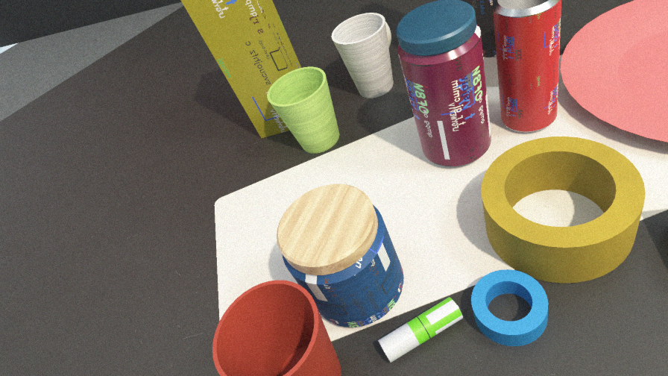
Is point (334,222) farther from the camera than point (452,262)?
No.

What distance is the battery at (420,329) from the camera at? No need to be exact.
33 centimetres or so.

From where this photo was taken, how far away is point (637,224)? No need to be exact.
31 centimetres.

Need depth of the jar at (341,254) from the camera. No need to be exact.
Looks like 30 centimetres.

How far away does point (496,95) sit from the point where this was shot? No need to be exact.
50 centimetres from the camera.

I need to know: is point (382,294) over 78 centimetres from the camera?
No.

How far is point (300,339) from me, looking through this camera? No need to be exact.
Around 36 centimetres.

